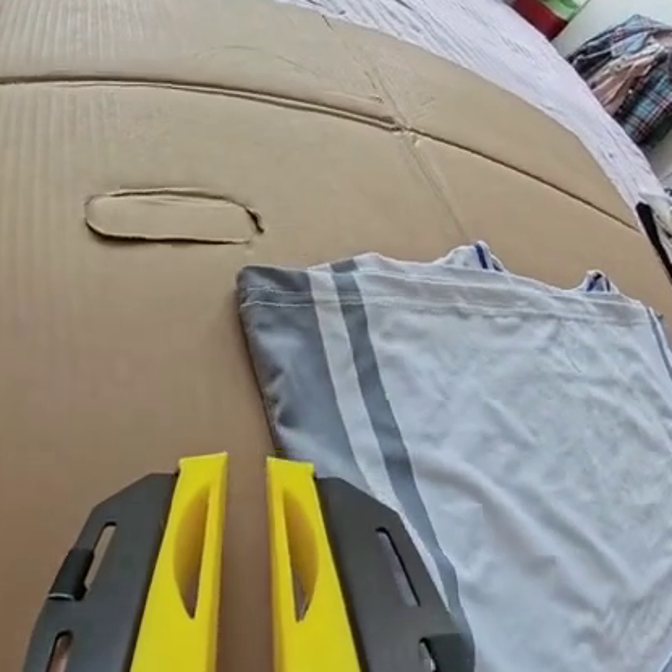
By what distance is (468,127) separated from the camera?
58.4 cm

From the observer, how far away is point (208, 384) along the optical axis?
0.756 feet

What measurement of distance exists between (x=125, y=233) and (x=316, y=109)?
0.25 meters

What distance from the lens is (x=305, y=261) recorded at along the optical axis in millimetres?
309

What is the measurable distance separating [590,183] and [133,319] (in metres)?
0.85

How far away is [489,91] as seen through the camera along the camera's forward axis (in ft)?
2.42

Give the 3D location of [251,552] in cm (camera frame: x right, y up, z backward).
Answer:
(-3.8, -10.2, -19.6)

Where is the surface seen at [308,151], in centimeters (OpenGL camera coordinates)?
(-1.7, 15.5, -37.8)

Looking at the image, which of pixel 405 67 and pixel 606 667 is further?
pixel 405 67

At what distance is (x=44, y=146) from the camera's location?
261mm

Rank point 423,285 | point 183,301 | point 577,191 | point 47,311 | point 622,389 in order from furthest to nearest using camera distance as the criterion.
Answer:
point 577,191 → point 622,389 → point 423,285 → point 183,301 → point 47,311

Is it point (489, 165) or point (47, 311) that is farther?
point (489, 165)

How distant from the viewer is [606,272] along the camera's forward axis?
1.962 feet

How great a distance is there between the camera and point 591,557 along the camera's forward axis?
12.35 inches

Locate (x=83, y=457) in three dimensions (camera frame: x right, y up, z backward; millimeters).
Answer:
(-114, -52, -180)

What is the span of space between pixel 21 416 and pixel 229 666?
15.4 cm

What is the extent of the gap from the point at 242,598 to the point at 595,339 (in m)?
0.44

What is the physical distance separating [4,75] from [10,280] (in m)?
0.22

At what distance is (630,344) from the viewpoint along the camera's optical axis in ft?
1.69

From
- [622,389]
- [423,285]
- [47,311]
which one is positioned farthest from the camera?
[622,389]

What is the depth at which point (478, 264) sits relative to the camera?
1.259ft

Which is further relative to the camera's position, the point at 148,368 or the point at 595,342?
the point at 595,342

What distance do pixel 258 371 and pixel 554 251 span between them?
0.43 metres
